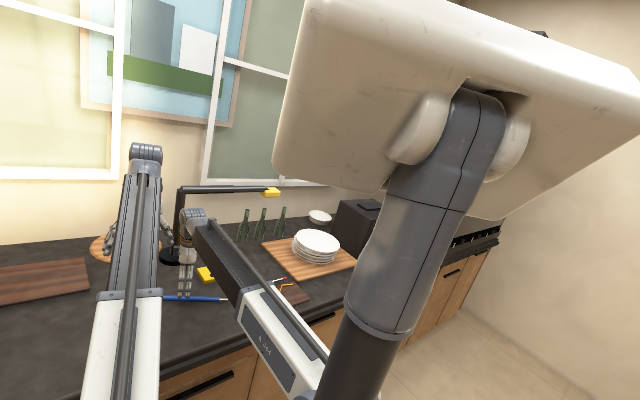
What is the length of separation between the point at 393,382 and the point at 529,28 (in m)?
3.149

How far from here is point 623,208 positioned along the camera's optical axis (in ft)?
7.451

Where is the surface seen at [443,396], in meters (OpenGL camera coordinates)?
(0.861, -1.369, -2.095)

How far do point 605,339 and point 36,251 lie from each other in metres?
3.658

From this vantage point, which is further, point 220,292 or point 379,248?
point 220,292

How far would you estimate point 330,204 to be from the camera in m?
3.126

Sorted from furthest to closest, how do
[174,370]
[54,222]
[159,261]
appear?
[54,222], [159,261], [174,370]

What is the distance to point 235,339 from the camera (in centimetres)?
101.2

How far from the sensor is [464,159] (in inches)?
7.03

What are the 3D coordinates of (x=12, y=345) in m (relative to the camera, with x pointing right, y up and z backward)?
(-0.813, -0.385, -0.794)

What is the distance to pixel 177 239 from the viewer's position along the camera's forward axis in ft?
4.122

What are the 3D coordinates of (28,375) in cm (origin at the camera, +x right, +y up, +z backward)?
(-71.6, -43.1, -73.9)

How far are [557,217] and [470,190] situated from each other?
3.073 m

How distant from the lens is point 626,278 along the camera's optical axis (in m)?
2.273

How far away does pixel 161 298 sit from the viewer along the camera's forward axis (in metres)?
0.482

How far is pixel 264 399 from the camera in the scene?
1.358 m

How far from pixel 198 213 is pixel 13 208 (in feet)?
4.332

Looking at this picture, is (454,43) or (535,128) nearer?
(454,43)

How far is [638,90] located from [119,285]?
24.29 inches

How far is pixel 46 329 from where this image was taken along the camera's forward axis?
85.9cm

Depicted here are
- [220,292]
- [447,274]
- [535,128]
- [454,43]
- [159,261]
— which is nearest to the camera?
[454,43]

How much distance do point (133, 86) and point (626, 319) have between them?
3717 millimetres

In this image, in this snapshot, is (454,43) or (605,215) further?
(605,215)
